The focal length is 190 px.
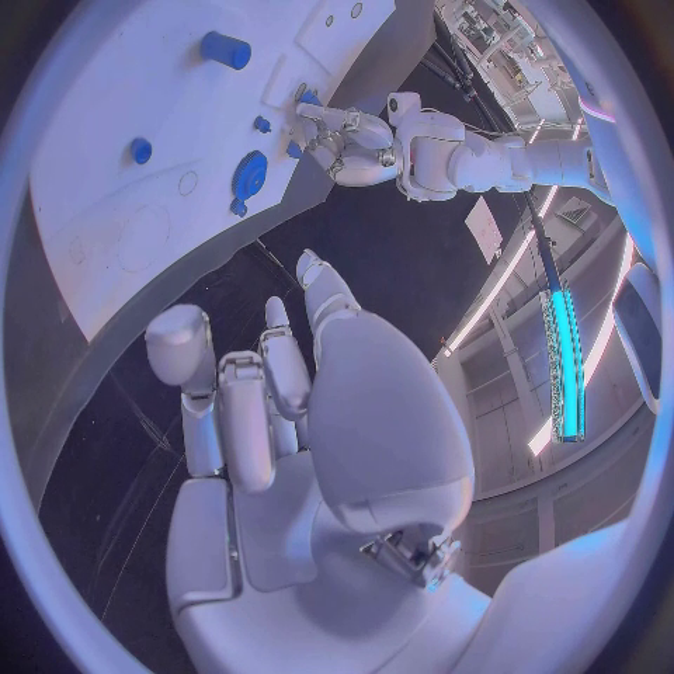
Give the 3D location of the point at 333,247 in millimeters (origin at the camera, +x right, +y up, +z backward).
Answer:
(20, 407, -1033)

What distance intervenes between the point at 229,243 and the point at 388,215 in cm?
91.7

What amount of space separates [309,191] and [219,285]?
541 millimetres

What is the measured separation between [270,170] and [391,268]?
2.932 ft

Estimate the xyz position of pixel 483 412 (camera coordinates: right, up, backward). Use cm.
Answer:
(219.2, -86.1, -208.5)

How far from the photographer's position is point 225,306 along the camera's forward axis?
0.778 m

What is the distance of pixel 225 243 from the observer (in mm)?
294

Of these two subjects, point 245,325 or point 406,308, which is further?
point 406,308

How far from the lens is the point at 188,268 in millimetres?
232

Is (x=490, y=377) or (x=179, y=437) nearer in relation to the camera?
(x=179, y=437)

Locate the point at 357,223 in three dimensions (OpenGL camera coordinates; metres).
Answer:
(0.154, 0.506, -0.981)

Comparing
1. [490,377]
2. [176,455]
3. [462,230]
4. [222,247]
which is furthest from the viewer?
[490,377]

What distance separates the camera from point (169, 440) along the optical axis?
19.19 inches

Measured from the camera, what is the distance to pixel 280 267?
1085 millimetres

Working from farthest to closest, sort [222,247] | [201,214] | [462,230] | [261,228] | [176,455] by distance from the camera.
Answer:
[462,230]
[176,455]
[261,228]
[222,247]
[201,214]

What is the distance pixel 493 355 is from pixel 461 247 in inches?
80.23

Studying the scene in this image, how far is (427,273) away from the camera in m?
1.011

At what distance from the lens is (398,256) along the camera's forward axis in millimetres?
1006

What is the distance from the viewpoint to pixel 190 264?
23.0 cm

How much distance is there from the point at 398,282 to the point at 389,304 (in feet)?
0.368

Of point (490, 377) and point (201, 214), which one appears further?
point (490, 377)

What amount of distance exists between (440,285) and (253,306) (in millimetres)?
1067

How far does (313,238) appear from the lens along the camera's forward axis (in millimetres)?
1027
